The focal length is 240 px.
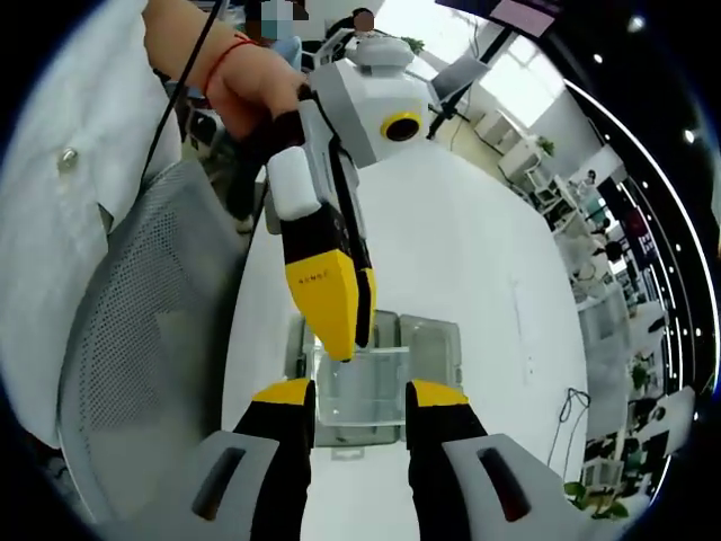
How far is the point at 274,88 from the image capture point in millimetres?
102

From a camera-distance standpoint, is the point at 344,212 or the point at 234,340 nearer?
the point at 344,212

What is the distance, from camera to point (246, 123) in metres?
0.13

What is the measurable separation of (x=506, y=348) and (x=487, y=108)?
5222mm

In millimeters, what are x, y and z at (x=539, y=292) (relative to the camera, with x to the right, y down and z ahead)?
(542, 52, 578)

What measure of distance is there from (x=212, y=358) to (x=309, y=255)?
0.23 metres

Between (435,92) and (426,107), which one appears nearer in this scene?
(426,107)

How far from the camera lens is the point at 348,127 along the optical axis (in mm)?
123

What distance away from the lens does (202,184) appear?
0.598ft

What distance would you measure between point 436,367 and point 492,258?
352 mm

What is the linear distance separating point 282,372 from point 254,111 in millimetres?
259

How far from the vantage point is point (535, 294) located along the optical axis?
559 mm

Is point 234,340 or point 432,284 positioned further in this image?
point 432,284

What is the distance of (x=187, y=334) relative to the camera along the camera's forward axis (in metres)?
0.20

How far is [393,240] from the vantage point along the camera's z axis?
0.41m

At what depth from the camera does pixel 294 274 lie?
0.10m

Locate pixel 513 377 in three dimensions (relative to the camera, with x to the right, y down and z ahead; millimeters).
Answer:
(317, 212, 390)

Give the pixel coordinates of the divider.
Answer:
[361,389]
